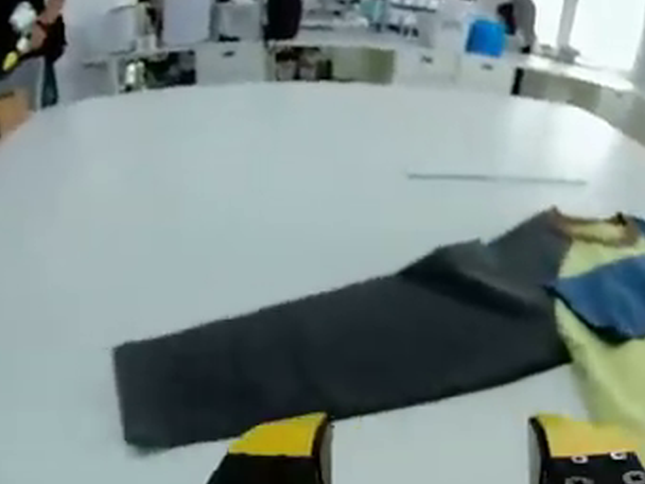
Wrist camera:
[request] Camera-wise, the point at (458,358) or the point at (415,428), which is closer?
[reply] The point at (415,428).
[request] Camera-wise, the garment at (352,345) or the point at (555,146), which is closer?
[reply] The garment at (352,345).
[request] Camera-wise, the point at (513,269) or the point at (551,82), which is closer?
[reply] The point at (513,269).
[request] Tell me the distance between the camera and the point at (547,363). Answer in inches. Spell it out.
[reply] Nine inches.
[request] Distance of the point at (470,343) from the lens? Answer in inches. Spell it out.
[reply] Ten inches.
